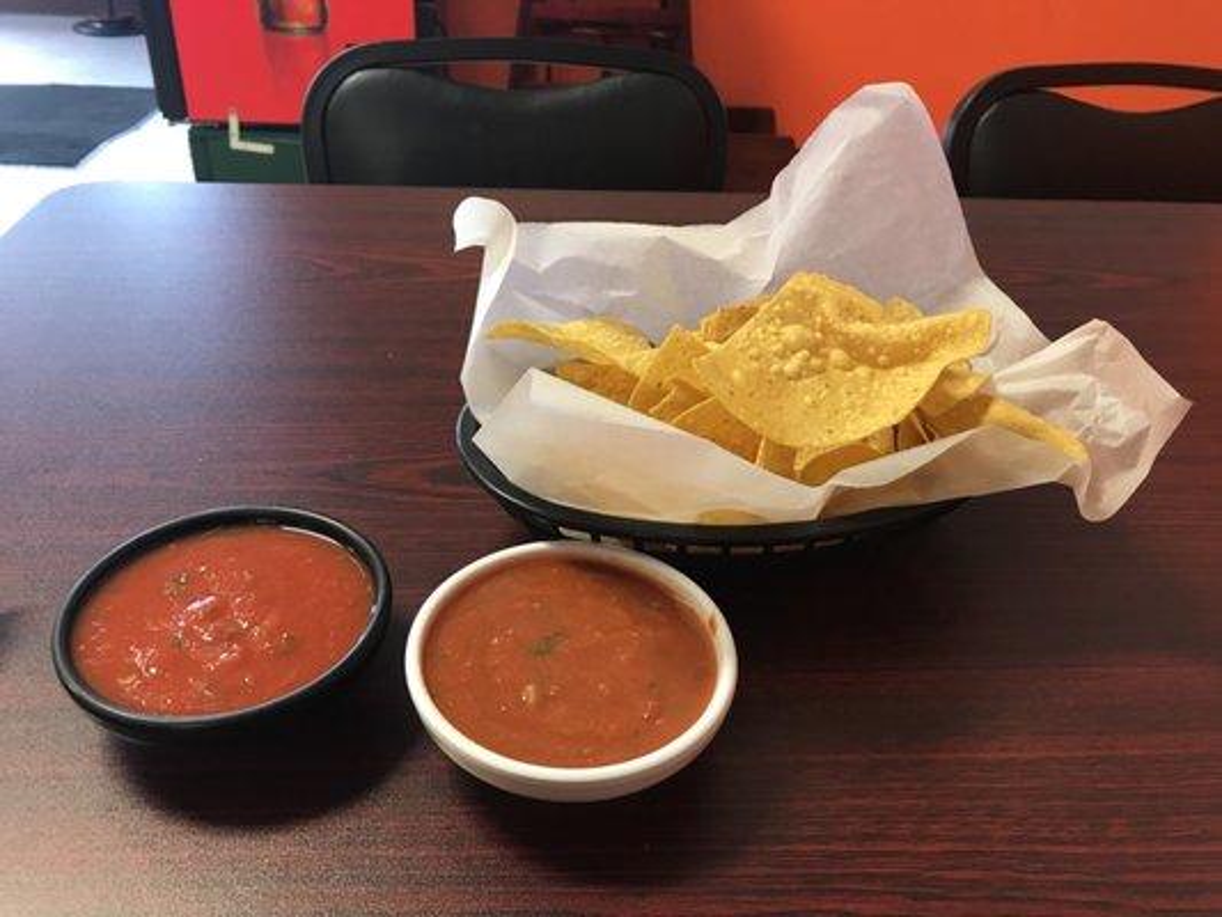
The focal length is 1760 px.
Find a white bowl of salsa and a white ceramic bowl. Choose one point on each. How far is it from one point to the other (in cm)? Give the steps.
White bowl of salsa: at (572, 670), depth ≈ 59.2 cm
White ceramic bowl: at (576, 776), depth ≈ 55.6 cm
Offset across the image ≈ 2.9 cm
Depth offset = 59.2 − 55.6 = 3.6 cm
Straight-line distance = √(offset across the image² + depth offset²) = √(2.9² + 3.6²) = 4.6 cm
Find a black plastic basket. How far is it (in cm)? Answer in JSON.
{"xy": [677, 530], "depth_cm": 63.8}
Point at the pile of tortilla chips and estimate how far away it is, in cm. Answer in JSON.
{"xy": [801, 374], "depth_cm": 65.7}
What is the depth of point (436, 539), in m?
0.705
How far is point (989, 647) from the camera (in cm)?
65.3
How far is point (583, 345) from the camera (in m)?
0.695
